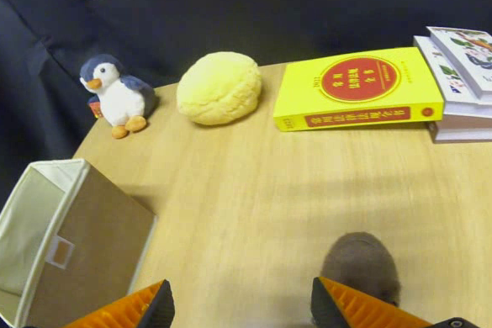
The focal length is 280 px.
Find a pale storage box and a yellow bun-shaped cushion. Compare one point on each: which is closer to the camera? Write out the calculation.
Pale storage box: pixel (70, 236), depth ≈ 26.7 cm
Yellow bun-shaped cushion: pixel (219, 87), depth ≈ 44.5 cm
Depths: 26.7 < 44.5
Closer to the camera: pale storage box
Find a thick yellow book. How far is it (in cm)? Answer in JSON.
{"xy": [369, 87], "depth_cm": 37.4}
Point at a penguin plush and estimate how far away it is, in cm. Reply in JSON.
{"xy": [126, 93], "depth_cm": 56.8}
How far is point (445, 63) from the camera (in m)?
0.344
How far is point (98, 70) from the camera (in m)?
0.509
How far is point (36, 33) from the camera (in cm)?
66.6
